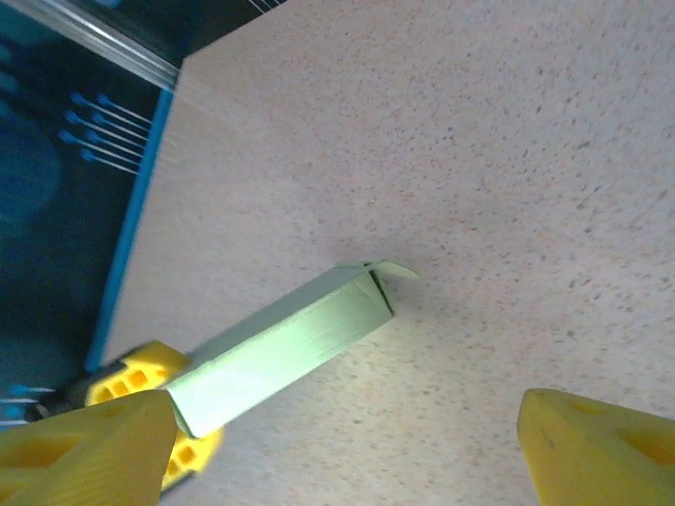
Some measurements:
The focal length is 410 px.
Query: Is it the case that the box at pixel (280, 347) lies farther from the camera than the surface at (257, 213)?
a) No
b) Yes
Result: a) No
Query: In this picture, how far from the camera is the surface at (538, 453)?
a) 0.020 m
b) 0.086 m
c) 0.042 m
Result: b) 0.086 m
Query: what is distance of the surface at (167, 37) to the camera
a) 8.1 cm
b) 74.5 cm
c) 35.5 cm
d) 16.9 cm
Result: b) 74.5 cm
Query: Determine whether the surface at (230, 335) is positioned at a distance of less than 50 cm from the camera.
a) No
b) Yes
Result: b) Yes
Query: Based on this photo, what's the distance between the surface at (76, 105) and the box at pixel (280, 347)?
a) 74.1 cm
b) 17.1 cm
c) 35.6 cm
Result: a) 74.1 cm
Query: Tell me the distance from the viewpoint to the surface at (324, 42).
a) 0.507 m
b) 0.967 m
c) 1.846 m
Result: a) 0.507 m
